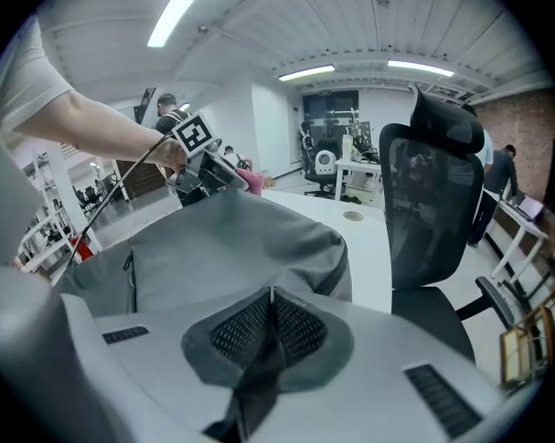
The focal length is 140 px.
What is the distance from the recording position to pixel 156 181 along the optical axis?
3.617 metres

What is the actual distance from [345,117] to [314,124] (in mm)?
1052

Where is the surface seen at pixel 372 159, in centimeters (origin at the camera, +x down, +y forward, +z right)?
(-63.6, 119.5, 97.8)

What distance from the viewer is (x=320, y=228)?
16.6cm

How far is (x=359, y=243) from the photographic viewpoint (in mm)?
261

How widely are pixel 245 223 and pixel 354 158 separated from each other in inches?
60.64

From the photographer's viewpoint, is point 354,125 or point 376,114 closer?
point 354,125

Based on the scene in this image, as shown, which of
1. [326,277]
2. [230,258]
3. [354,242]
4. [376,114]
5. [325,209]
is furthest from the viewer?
[376,114]

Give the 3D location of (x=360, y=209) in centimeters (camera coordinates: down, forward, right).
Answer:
(-3.6, 38.7, 25.4)

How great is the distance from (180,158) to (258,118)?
3.212 meters

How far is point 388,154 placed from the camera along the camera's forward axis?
27.0 centimetres

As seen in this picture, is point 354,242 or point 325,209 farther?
point 325,209

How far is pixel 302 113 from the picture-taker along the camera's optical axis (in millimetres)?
3925

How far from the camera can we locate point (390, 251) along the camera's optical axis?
0.347 meters

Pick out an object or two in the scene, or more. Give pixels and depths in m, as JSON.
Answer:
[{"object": "backpack", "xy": [218, 240], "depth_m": 0.187}]

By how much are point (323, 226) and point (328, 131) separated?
5.079m

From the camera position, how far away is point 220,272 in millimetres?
152

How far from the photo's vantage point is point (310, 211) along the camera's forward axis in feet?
1.321
